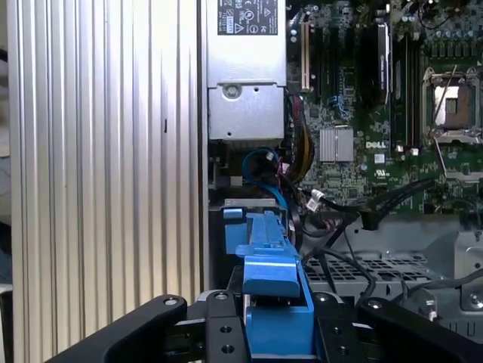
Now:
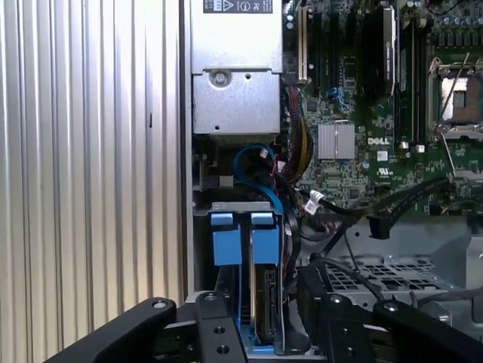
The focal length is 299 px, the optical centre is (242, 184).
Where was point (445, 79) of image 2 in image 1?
[438, 87]
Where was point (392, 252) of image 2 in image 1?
[389, 248]
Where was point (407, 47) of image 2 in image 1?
[402, 58]
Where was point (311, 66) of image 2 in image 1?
[313, 76]
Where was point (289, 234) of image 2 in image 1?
[292, 229]
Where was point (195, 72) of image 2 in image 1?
[211, 86]
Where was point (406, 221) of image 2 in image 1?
[402, 219]
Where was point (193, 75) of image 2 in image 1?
[209, 88]
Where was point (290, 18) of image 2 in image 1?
[294, 32]
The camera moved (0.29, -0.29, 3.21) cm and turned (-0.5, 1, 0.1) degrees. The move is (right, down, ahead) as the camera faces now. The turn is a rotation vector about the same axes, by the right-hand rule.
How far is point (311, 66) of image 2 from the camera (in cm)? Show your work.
In image 1: (313, 76)
Lens distortion: small
Without the rotation = (313, 76) rotated by (0.5, -1, -0.1) degrees = (308, 73)
Shift in y = 73 - 66 = 7 px, too small to triangulate
Estimated depth: about 34.5 cm
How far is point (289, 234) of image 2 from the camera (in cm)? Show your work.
In image 1: (292, 229)
Lens distortion: small
Without the rotation = (292, 229) rotated by (0.5, -1, -0.1) degrees = (287, 226)
Shift in y = 226 - 234 = -8 px, too small to triangulate
Estimated depth: about 26.3 cm
